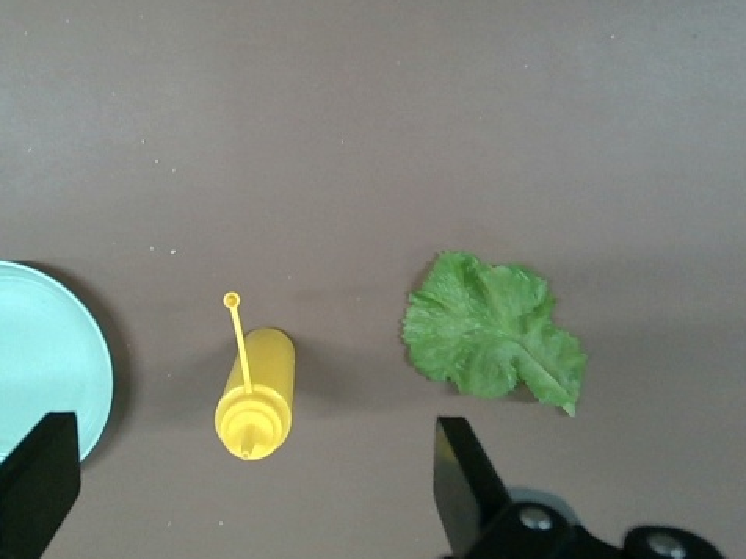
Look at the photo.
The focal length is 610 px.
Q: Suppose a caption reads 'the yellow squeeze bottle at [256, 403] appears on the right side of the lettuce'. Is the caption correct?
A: No
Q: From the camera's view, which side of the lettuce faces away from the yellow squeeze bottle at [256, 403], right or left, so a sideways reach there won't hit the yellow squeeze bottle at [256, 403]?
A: Right
